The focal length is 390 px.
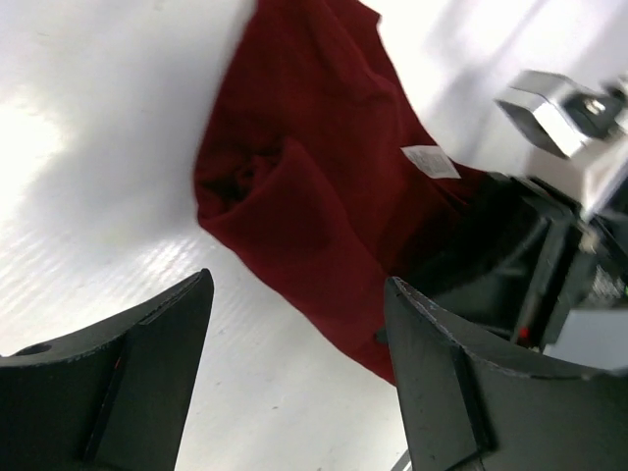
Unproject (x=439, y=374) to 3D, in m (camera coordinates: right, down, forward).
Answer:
(0.028, 0.031, 0.086)

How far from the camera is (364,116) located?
8.50 inches

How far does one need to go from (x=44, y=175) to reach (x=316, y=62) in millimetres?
141

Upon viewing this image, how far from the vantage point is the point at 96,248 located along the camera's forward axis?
190 mm

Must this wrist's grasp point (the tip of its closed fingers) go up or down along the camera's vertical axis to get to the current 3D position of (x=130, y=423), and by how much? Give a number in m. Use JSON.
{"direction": "down", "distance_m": 0.024}

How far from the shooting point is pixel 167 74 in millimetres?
185

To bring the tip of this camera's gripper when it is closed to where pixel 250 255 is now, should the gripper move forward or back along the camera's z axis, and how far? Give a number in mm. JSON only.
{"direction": "forward", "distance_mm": 55}

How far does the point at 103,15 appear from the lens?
16.7cm

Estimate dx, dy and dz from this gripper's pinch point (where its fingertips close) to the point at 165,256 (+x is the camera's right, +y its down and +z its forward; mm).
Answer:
(-74, -8, 58)

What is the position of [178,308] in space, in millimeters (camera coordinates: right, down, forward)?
(-40, 21, 113)

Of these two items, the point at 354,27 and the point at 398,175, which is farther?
the point at 398,175

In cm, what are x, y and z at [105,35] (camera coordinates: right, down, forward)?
(-9.2, -9.0, 16.9)

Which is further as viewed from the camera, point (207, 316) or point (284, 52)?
point (284, 52)

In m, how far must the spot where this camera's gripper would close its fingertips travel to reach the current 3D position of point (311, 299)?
0.070

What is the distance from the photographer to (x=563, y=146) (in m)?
0.193

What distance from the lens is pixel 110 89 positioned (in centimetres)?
17.5

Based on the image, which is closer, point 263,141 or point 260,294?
point 263,141

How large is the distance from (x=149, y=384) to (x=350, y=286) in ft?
0.448

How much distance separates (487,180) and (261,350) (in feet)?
0.598

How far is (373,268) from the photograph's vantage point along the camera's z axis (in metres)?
0.222

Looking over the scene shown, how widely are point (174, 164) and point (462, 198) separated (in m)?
0.191

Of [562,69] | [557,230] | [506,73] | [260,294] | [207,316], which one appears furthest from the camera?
[562,69]

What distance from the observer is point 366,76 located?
0.204 metres

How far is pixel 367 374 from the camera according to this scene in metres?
0.309

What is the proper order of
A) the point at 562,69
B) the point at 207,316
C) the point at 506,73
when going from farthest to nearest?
the point at 562,69 > the point at 506,73 > the point at 207,316

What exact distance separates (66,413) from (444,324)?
0.081 m

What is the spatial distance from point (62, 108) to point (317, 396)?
243mm
